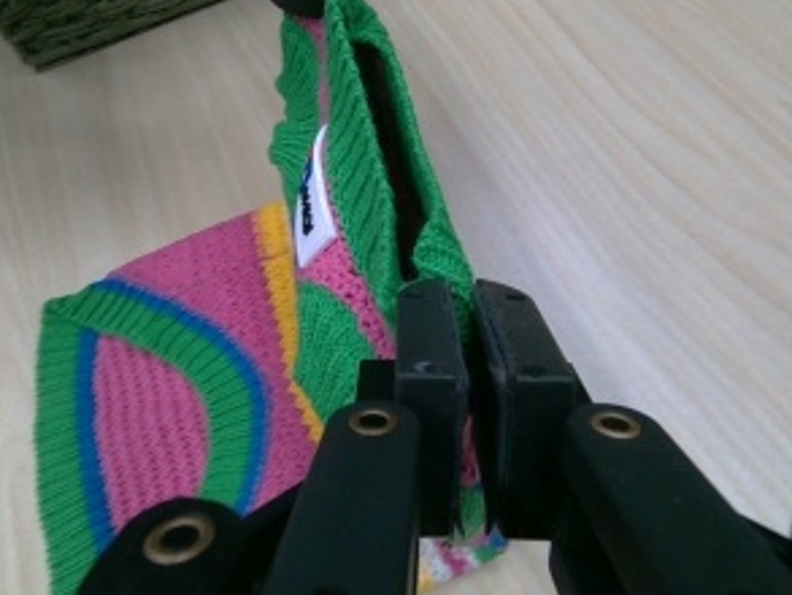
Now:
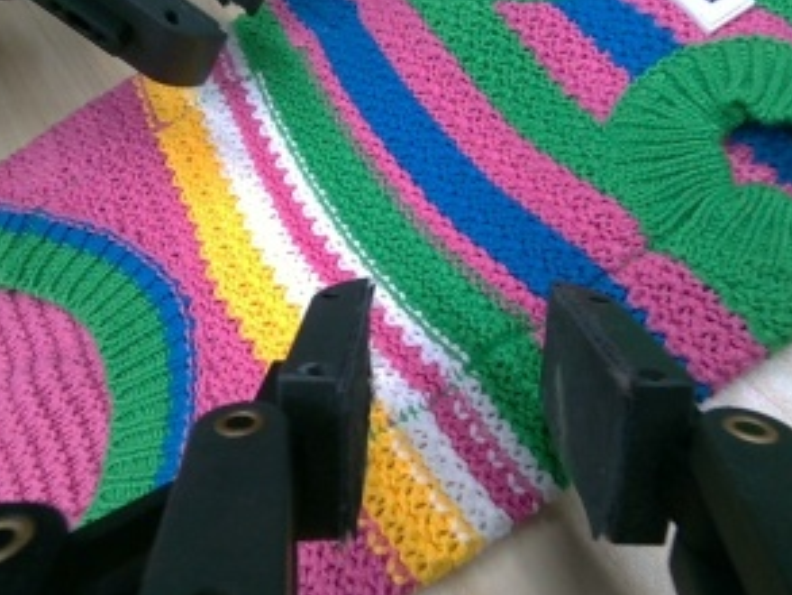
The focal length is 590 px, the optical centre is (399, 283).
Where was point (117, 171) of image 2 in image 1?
[232, 284]
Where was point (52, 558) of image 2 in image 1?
on the gripper
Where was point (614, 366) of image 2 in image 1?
on the gripper
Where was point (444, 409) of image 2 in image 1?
hidden
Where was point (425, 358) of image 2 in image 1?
hidden
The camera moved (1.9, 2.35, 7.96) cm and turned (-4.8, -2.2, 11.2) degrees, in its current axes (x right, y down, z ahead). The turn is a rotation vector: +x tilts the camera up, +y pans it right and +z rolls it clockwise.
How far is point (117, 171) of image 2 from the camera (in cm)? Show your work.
In image 1: (232, 284)
Lens distortion: small
Corrected for the turn = (232, 284) rotated by (4.8, 2.2, -11.2) degrees = (254, 265)
Parallax in x = 254 - 117 = 137 px
Pixels from centre = 254 - 399 = -145 px
Depth = (focal length × move right - pixels from centre × move ahead) / parallax = (590 × 1.9 - (-145) × 7.96) / 137 = (1121 - (-1154.2)) / 137 = 2275.2 / 137 = 16.6 cm
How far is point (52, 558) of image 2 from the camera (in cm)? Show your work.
In image 1: it moves with the camera, so can't triangulate
Depth by eye ≈ 5.2 cm
